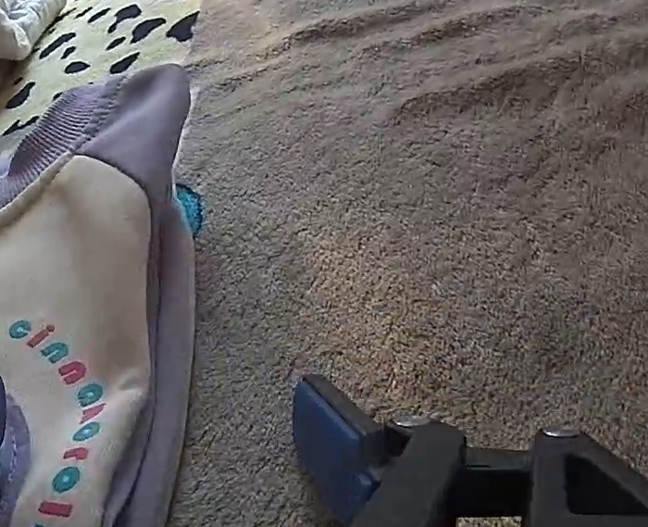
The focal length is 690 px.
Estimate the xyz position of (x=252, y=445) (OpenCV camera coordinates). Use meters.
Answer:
(-0.016, 0.044, 0.166)

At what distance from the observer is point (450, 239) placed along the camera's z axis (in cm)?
19.1

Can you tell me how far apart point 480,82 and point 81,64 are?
0.273 meters

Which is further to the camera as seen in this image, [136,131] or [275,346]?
[136,131]

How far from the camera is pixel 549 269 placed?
17.1 cm

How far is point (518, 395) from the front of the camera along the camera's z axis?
0.490 ft

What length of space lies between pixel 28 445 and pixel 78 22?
16.03 inches

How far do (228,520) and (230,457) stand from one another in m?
0.018

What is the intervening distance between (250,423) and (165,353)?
35 millimetres

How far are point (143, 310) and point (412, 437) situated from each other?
0.109m

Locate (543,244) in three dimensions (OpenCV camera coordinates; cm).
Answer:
(5.9, -0.4, 17.7)

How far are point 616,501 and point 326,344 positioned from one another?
109mm

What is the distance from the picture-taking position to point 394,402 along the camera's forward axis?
16.1cm

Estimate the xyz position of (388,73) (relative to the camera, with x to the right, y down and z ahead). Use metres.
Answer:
(0.028, -0.074, 0.269)

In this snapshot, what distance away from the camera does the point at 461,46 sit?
26.2cm

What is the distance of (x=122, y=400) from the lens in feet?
0.535

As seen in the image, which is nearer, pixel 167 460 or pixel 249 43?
pixel 167 460

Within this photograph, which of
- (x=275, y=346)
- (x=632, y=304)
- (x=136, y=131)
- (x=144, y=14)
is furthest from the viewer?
(x=144, y=14)

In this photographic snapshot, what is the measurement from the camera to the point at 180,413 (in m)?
0.177

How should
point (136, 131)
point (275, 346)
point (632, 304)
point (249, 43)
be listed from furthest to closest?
point (249, 43)
point (136, 131)
point (275, 346)
point (632, 304)

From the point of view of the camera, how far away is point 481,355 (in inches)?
6.33

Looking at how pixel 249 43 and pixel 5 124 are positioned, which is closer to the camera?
pixel 249 43

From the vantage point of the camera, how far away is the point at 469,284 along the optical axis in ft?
0.583
